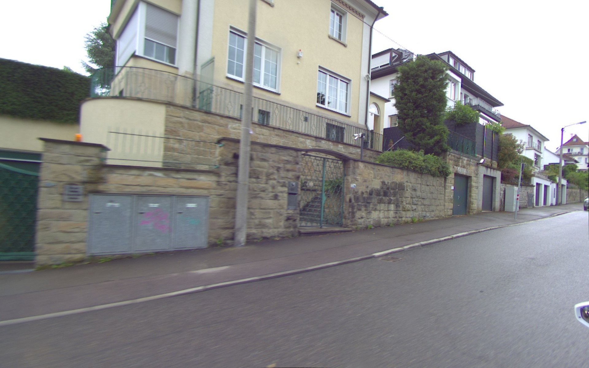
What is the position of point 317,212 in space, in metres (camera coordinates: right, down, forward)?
(0.81, 1.00, 11.68)

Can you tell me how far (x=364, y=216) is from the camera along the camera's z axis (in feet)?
35.6

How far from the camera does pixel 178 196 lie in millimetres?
7053

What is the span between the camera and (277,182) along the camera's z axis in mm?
8511

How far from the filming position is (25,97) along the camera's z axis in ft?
31.2

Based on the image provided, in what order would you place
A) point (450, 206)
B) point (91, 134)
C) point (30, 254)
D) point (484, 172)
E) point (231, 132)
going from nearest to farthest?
point (30, 254)
point (91, 134)
point (231, 132)
point (450, 206)
point (484, 172)

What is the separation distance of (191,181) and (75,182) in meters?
2.23

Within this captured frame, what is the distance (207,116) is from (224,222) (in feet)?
14.4

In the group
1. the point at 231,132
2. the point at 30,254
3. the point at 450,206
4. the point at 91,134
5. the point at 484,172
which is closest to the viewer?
the point at 30,254

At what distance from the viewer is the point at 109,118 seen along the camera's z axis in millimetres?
9165

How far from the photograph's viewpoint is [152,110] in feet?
30.7

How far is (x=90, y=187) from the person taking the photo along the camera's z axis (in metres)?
6.17

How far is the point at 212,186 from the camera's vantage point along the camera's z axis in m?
7.47

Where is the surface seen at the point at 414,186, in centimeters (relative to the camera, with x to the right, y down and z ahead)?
(514, 0, 1319)

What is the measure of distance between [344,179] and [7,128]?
426 inches

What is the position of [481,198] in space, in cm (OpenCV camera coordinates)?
(1180, 76, 1928)

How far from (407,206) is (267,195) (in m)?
7.13

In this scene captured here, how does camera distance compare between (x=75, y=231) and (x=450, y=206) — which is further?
(x=450, y=206)

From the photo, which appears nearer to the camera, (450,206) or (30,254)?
(30,254)

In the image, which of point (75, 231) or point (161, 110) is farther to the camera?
point (161, 110)

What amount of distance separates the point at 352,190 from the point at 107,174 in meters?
7.18

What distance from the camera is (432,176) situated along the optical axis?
14.4m

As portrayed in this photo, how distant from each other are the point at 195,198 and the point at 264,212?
189cm
